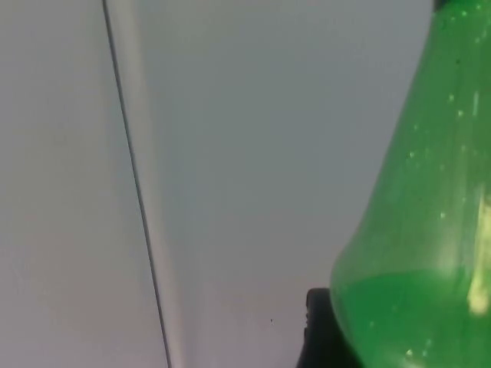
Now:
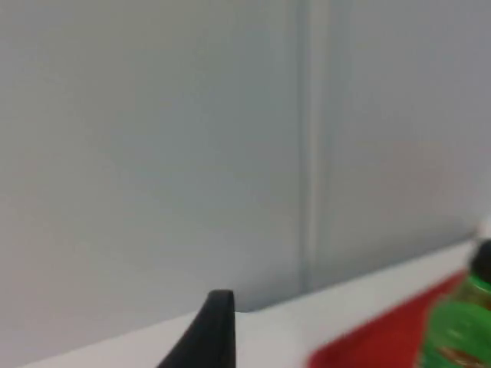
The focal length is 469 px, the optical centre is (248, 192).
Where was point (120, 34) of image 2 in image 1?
out of view
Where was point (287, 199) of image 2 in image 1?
[153, 322]
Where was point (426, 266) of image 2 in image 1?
out of view
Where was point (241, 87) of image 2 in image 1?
[48, 165]
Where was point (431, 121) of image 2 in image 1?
[313, 202]
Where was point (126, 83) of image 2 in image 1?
out of view
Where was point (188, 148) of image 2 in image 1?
out of view
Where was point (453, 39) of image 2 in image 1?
[309, 106]
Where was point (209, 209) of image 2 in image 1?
[32, 351]
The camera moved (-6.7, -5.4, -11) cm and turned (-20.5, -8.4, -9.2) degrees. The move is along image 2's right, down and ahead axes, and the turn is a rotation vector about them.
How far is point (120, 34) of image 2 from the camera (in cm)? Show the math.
Match in image 1: out of view, so can't triangulate
Depth by eye ≈ 34.2 cm
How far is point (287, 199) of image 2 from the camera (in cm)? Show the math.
Match in image 1: (153, 322)
Lens distortion: small
Without the rotation = (153, 322) rotated by (20.5, 8.4, 9.2) degrees = (220, 140)
Disparity in x = 220 - 287 = -67 px
Pixels from centre = 220 - 248 = -28 px
Depth = (focal length × move right - pixels from centre × move ahead) / disparity = (469 × (-6.7) - (-28) × (-11)) / (-67) = (-3142.3 - 308) / (-67) = -3450.3 / (-67) = 51.5 cm
